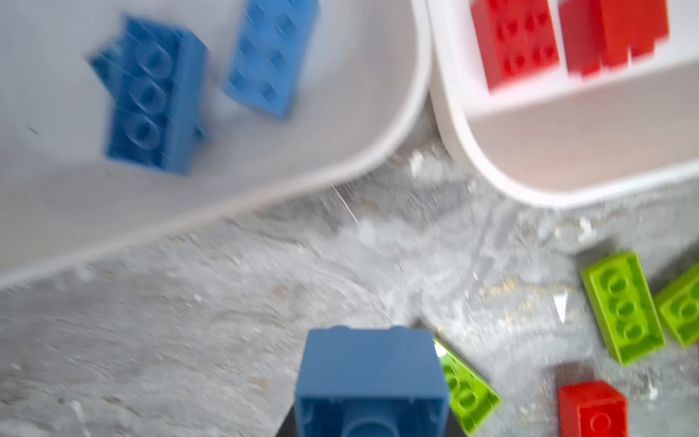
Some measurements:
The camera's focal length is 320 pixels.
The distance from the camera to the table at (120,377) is 21 cm.
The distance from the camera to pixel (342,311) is 20 cm.
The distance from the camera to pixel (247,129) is 19 cm.
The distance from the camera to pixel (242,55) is 17 cm.
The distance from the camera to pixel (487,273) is 20 cm.
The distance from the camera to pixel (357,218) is 20 cm.
